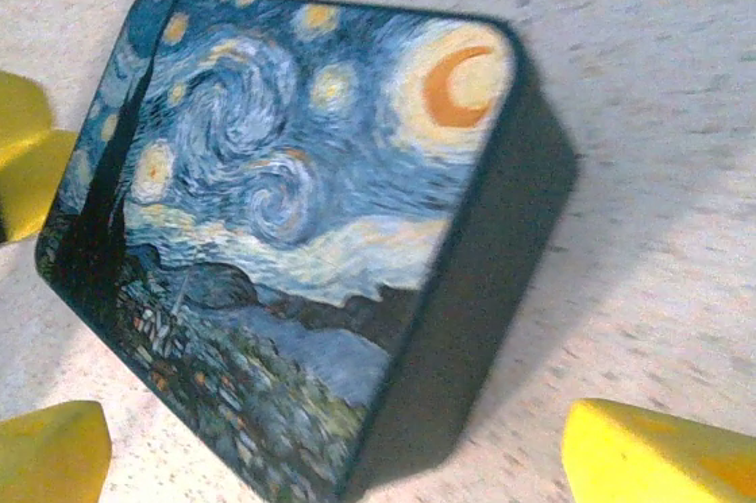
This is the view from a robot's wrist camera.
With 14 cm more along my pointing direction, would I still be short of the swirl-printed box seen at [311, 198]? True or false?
false
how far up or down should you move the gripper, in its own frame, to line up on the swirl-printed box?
up: 1.8 cm
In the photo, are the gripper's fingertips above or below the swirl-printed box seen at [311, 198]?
below
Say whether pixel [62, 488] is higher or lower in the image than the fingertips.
lower
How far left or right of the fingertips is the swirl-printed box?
left: 0.6 cm
